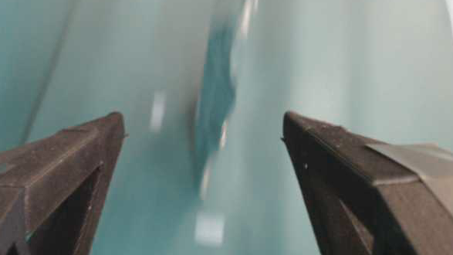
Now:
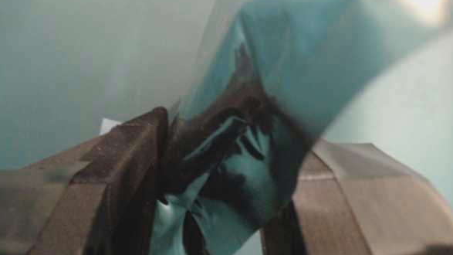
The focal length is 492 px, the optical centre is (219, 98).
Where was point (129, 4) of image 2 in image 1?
[172, 77]
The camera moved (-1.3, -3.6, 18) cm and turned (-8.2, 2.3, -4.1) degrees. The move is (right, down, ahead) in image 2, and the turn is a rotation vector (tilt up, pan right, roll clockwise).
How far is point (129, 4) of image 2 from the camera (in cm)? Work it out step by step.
In image 1: (172, 77)
Lens distortion: small
Corrected for the turn = (172, 77) rotated by (8.2, -2.3, 4.1) degrees = (155, 1)
Disparity in x = 155 - 129 = 26 px
Pixels from centre = 155 - 219 = -64 px
Depth = (focal length * move right - pixels from centre * move ahead) / disparity = (492 * (-1.3) - (-64) * 18) / 26 = (-639.6 - (-1152)) / 26 = 512.4 / 26 = 19.7 cm
